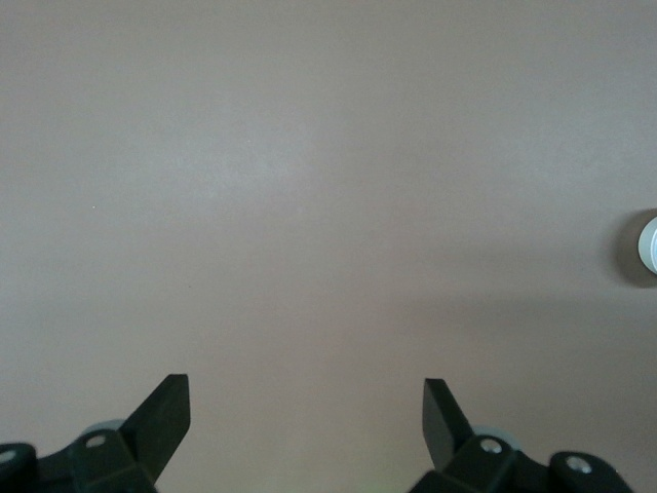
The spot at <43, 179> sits 0.659 m from the camera.
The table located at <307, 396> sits 0.662 m from the camera.
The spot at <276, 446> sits 0.675 m from the camera.
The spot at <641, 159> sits 0.583 m from the camera.
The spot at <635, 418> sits 0.618 m from the camera.
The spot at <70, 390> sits 0.695 m from the camera.
